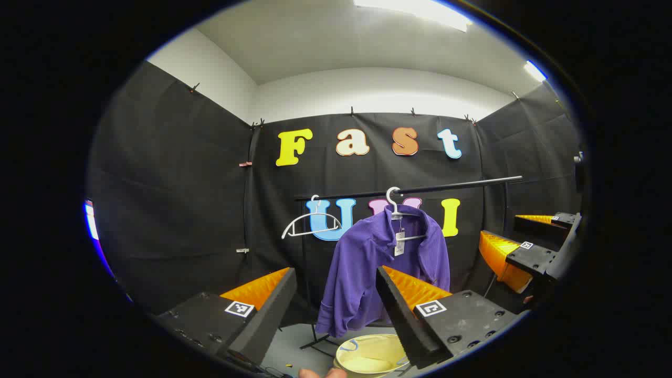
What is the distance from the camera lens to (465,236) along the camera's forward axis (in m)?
0.87

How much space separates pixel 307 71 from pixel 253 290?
244.7 centimetres

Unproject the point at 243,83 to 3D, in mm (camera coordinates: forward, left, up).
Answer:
(1383, 1112, 1489)

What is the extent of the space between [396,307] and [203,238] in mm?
1027

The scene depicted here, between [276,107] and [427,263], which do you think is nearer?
[427,263]

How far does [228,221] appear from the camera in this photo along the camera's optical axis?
929 mm

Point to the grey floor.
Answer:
(287, 347)

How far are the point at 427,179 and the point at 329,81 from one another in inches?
63.77

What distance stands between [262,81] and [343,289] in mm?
2610

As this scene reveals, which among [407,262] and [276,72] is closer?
[407,262]

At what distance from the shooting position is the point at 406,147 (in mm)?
1077

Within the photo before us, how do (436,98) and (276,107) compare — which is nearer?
(436,98)

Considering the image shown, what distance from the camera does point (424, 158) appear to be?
103.5 centimetres

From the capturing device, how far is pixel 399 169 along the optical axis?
105.6 centimetres

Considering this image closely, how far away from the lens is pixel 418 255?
47.3 cm

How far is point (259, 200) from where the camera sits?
1137 millimetres

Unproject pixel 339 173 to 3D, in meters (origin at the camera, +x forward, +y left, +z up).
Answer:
(1.125, -0.027, 0.144)

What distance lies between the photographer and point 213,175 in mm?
834
